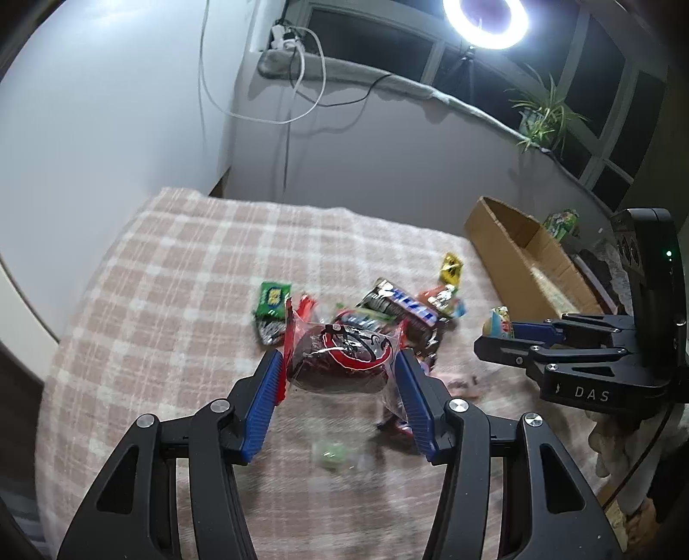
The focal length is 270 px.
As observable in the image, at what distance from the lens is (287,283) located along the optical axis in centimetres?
21.9

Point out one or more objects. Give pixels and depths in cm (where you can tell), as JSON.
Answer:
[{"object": "dark round snack", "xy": [339, 357], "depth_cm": 10.6}, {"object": "green packet", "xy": [271, 299], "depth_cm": 19.2}, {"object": "ring light", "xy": [486, 21]}]

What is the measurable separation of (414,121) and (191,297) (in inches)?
25.18

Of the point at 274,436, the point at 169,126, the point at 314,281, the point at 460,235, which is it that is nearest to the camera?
the point at 274,436

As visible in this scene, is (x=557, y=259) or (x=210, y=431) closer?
(x=210, y=431)

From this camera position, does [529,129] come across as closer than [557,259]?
No

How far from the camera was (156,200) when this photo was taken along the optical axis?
243 mm

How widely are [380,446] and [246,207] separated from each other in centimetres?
26.4

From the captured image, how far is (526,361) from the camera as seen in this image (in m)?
0.124

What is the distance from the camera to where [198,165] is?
39.8cm

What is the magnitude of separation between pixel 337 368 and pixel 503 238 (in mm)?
274

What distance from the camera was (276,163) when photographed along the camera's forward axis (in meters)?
0.627

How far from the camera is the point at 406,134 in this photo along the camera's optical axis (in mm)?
581

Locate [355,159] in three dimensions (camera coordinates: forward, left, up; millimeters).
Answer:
(632, -40, 330)

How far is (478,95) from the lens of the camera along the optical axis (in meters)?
0.529

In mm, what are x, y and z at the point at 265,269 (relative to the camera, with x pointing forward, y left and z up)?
(224, 64, 15)

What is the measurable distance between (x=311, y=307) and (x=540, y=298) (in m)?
0.222

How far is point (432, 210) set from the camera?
74.6 cm
